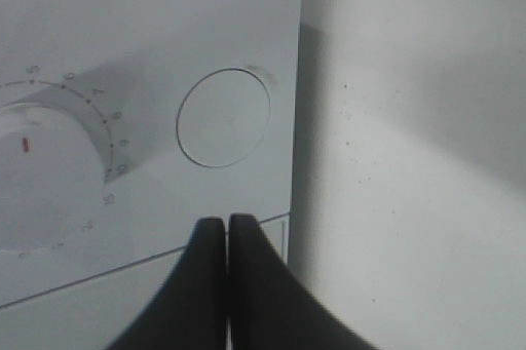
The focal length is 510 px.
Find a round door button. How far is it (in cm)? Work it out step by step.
Pixel: (224, 117)
Opposite edges: (185, 156), (261, 80)
Size in the image = √((261 - 185)² + (156 - 80)²) = 107 px
True size ≈ 3.6 cm
Distance from the camera = focal length · true size / size in the image = 510 · 3.6 / 107 = 17.2 cm
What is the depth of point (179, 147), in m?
0.168
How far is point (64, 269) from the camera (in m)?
0.163
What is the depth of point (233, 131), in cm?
17.6
